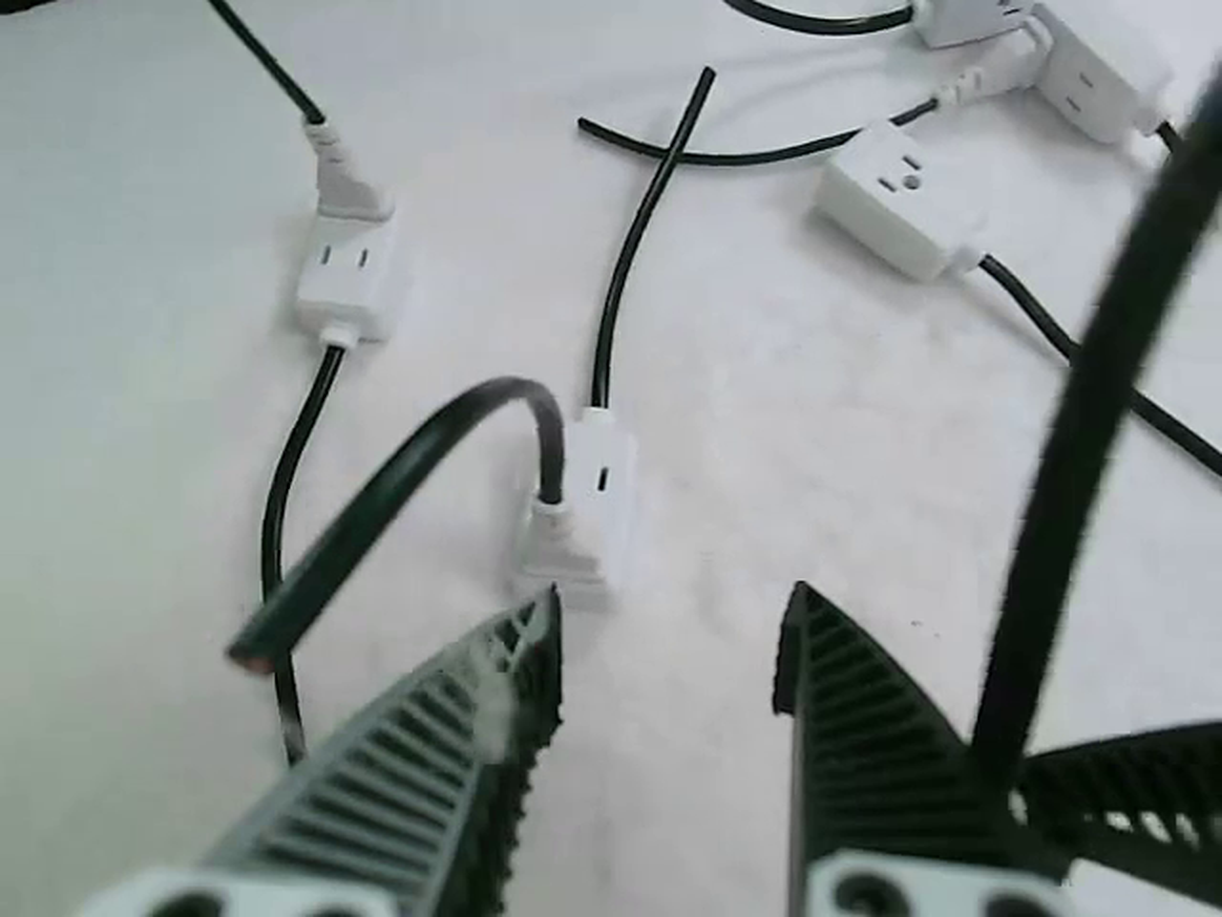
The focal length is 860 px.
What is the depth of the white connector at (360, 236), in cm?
27.4
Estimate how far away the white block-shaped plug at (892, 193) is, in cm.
27.4
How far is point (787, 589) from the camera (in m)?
0.242
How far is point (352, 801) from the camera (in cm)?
8.5
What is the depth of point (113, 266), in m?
0.299
